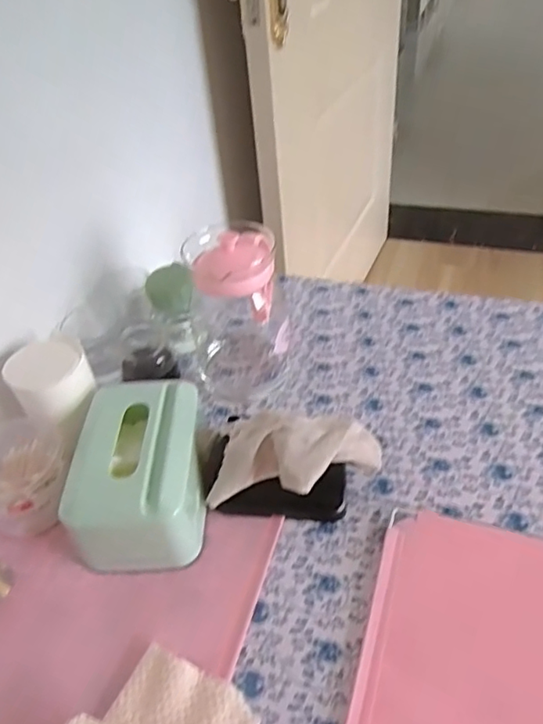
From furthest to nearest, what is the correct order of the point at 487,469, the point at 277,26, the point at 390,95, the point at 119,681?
1. the point at 390,95
2. the point at 277,26
3. the point at 487,469
4. the point at 119,681

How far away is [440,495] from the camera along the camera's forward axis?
0.598 m

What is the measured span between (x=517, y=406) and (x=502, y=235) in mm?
1603

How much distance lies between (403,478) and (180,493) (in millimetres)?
250

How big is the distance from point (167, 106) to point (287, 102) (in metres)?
0.255

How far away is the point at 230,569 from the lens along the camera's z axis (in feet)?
1.812

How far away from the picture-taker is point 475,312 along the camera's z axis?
82.5cm

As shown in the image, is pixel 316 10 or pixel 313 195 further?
pixel 313 195

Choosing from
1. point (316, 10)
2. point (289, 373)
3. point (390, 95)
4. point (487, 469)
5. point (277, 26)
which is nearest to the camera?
point (487, 469)

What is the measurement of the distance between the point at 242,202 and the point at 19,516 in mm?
760

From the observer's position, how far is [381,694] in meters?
0.459

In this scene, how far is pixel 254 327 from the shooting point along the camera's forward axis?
82.5cm

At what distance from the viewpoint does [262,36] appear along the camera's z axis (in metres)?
0.916

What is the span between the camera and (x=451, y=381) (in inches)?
28.53

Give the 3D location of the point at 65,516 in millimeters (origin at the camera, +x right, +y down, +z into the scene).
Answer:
(-186, 139, 505)

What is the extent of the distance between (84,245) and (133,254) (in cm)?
10.7

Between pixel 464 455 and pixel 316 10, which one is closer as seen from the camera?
pixel 464 455

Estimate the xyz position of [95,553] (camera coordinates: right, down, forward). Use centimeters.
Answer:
(-16.3, 17.9, 52.1)

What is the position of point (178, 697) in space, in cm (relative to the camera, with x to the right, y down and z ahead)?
(-7.5, 27.3, 45.6)

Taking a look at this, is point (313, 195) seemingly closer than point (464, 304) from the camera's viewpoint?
No

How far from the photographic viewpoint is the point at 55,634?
1.705 feet

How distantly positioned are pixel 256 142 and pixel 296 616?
2.709ft

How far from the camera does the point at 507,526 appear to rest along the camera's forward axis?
56.7cm
